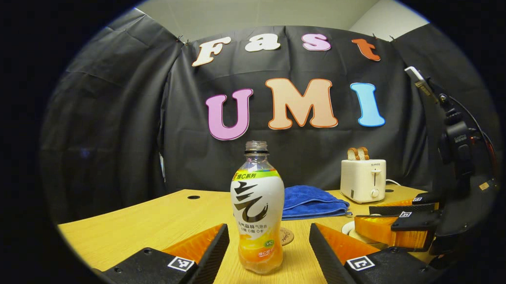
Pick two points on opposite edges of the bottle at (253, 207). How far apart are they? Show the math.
Physical span ≈ 5.3 cm
Edge pixels: (232, 207), (283, 207)
Span in the image = 283 - 232 = 51 px
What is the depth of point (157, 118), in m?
0.757
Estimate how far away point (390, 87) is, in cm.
59.8
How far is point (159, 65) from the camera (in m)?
0.711
